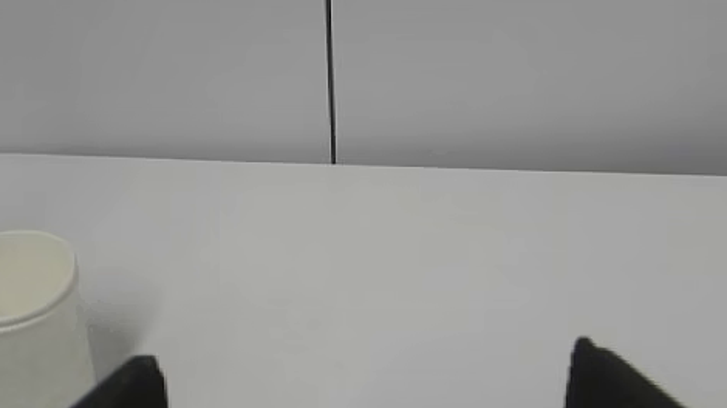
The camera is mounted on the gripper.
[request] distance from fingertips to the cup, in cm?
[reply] 27.0 centimetres
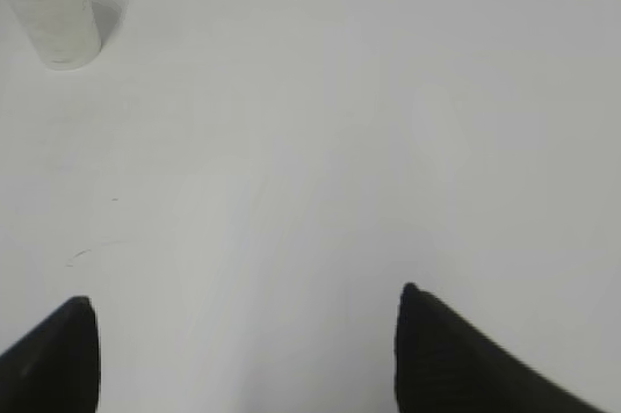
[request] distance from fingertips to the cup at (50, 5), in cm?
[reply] 36.8 centimetres
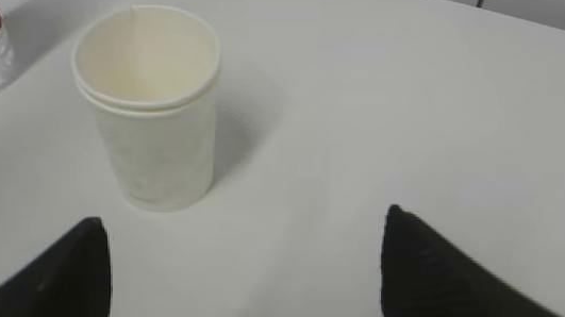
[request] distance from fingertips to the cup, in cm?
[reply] 10.4 centimetres
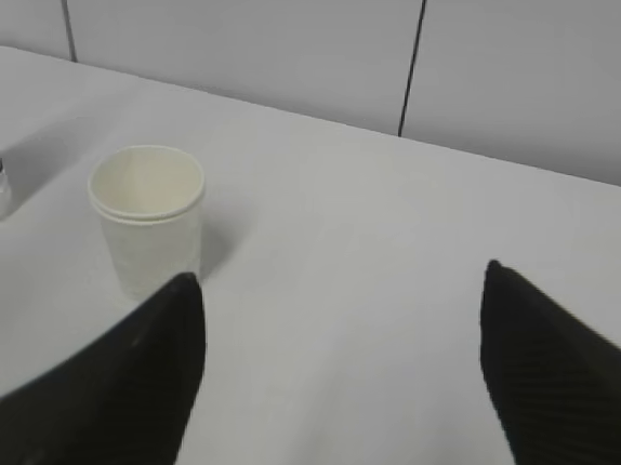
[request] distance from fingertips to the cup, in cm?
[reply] 20.6 centimetres
